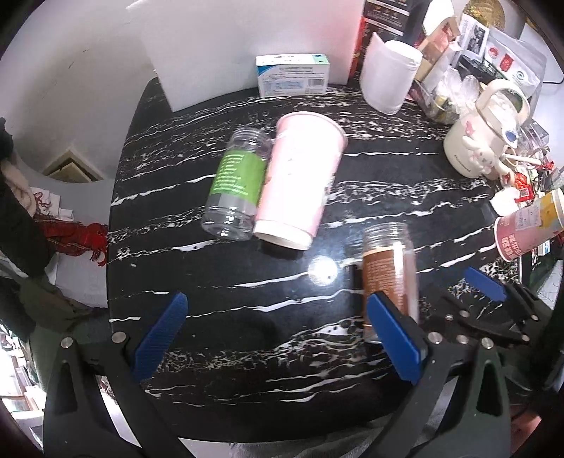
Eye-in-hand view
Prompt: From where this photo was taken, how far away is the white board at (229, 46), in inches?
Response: Approximately 10.2 in

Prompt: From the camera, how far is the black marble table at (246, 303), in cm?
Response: Approximately 23.6 cm

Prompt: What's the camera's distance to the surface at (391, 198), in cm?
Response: Approximately 27.1 cm

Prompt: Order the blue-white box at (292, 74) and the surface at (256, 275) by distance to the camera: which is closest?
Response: The surface at (256, 275)

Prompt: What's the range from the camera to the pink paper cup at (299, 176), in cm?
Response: Approximately 20.4 cm

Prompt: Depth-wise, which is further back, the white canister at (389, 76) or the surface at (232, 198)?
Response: The white canister at (389, 76)

